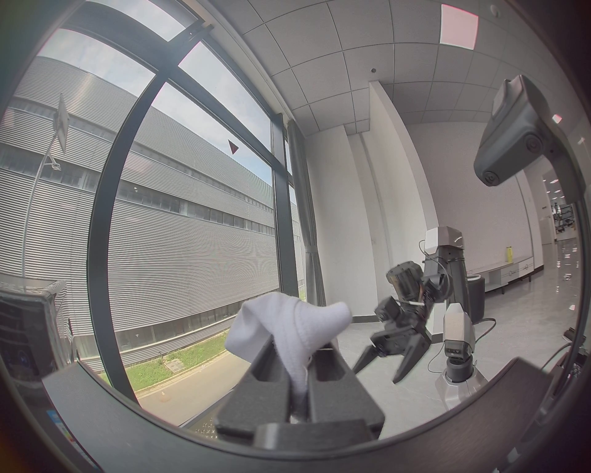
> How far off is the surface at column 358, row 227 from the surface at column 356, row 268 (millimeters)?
Roughly 509 millimeters
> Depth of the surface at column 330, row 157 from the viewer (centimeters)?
Roughly 211.8 centimeters
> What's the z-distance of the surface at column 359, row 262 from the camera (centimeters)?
Roughly 187.0 centimeters
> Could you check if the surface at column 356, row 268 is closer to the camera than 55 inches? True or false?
False
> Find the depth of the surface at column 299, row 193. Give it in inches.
Roughly 73.5 inches
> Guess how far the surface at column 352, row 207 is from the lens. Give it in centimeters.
Roughly 196.0 centimeters
